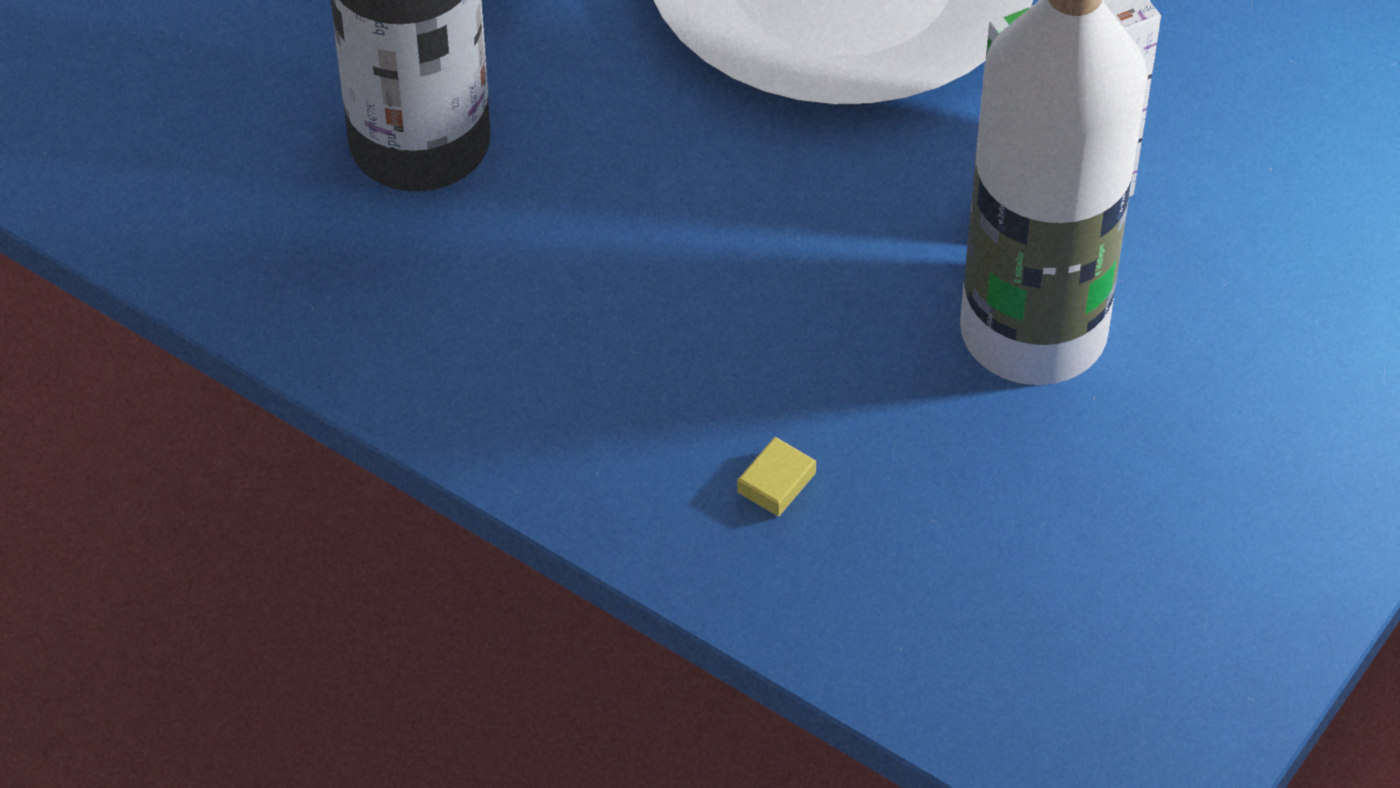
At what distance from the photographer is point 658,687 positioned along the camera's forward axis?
309.5 centimetres

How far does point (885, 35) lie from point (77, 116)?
50.6 centimetres

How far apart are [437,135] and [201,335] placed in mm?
185

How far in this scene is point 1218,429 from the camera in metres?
2.16

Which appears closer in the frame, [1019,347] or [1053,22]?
[1053,22]

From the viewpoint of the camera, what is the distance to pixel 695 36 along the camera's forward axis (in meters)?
2.31

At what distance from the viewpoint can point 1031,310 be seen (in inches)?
83.63

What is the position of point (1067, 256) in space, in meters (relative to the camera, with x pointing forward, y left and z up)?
(2.082, -0.206, 0.077)

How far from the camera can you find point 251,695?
309.1cm

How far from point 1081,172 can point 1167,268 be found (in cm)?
22.8

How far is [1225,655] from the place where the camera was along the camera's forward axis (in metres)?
2.08

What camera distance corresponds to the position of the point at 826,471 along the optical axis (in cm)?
214.7

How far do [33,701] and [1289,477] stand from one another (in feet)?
4.32

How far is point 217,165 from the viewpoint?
2.28 meters

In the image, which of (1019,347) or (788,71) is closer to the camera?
(1019,347)

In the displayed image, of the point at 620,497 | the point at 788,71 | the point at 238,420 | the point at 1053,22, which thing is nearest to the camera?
the point at 1053,22

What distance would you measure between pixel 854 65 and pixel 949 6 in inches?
3.15

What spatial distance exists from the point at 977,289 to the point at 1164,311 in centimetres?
13.6

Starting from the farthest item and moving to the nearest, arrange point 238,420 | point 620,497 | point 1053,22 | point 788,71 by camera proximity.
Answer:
point 238,420
point 788,71
point 620,497
point 1053,22

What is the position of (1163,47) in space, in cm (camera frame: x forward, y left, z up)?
(233.2, -29.1, 21.8)

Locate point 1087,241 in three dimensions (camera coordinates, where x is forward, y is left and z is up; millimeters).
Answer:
(2076, -217, 85)

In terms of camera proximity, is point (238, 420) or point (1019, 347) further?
point (238, 420)

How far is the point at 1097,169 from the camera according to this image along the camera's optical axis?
2.02 metres
